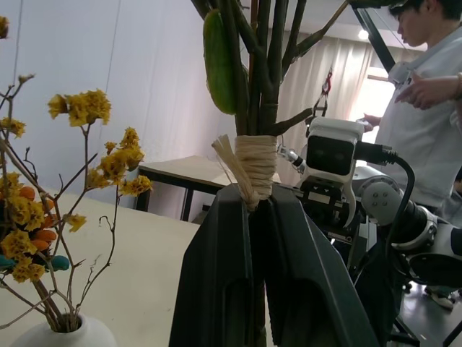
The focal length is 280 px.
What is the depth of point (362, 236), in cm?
22.8
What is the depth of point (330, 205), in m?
0.258
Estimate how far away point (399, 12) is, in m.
0.988
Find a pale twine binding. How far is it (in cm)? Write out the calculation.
Pixel: (253, 165)
Endpoints: (244, 136), (244, 200)
Size in the image = 200 − 136 = 64 px
Physical size ≈ 2.0 cm
Distance = focal length × physical size / size in the image = 280 × 2.0 / 64 = 8.8 cm
